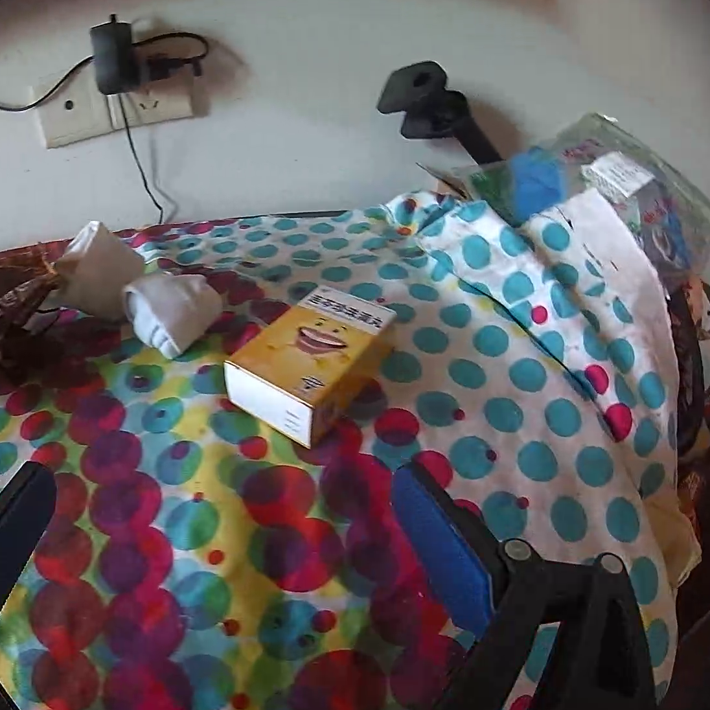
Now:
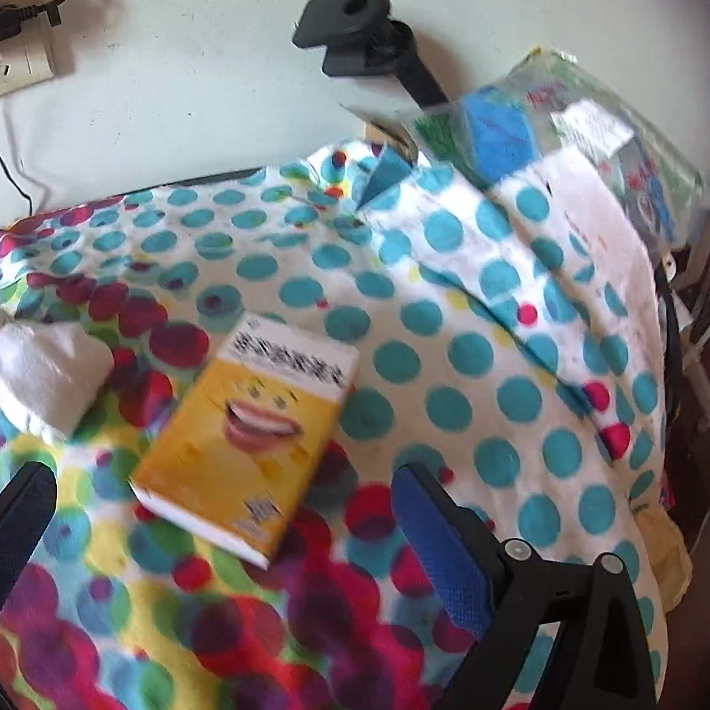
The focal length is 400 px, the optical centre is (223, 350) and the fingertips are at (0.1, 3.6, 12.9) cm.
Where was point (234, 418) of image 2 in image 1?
[302, 335]
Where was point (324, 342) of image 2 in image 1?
[372, 306]
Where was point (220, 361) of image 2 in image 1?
[298, 306]
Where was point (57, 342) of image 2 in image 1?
[189, 283]
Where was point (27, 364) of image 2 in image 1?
[165, 292]
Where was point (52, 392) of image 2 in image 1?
[179, 313]
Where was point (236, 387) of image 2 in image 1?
[306, 320]
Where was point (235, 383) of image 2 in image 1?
[306, 318]
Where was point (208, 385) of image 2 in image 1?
[287, 317]
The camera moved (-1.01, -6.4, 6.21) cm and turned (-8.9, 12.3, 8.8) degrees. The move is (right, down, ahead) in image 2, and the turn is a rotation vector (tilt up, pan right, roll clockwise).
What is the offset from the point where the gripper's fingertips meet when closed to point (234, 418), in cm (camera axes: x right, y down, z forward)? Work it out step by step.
Same point in image 1: (302, 335)
Lens distortion: small
Without the rotation = (302, 335) rotated by (8.9, -12.3, -8.8) degrees = (208, 267)
Shift in y = 267 − 418 = -151 px
Pixels from centre = 267 − 350 = -83 px
Depth = (focal length × move down − pixels from centre × move ahead) ÷ shift = (400 × (-6.4) − (-83) × 6.21) ÷ (-151) = (-2560 − (-515.43)) ÷ (-151) = -2044.57 ÷ (-151) = 13.5 cm
Right of the camera = (x − centre x) × depth ÷ focal length = (234 − 223) × 13.5 ÷ 400 = 0.4 cm
Down from the camera = (y − centre y) × depth ÷ focal length = (418 − 350) × 13.5 ÷ 400 = 2.3 cm
From the fingertips = (right, down, depth) − fingertips = (0.4, 2.3, 13.5) − (0.1, 3.6, 12.9) = (0.3, -1.3, 0.6) cm
Would closing now pinch that exact spot? maybe
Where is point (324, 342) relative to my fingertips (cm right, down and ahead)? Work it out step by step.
Same point in image 1: (372, 306)
Lens distortion: small
Without the rotation = (372, 306) rotated by (8.9, -12.3, -8.8) degrees = (271, 230)
Shift in y = 230 − 342 = -112 px
Pixels from centre = 230 − 350 = -120 px
Depth = (focal length × move down − pixels from centre × move ahead) ÷ shift = (400 × (-6.4) − (-120) × 6.21) ÷ (-112) = (-2560 − (-745.2)) ÷ (-112) = -1814.8 ÷ (-112) = 16.2 cm
Right of the camera = (x − centre x) × depth ÷ focal length = (324 − 223) × 16.2 ÷ 400 = 4.1 cm
Down from the camera = (y − centre y) × depth ÷ focal length = (342 − 350) × 16.2 ÷ 400 = -0.3 cm
From the fingertips = (right, down, depth) − fingertips = (4.1, -0.3, 16.2) − (0.1, 3.6, 12.9) = (4.0, -3.9, 3.3) cm
Would closing now pinch that exact spot? no
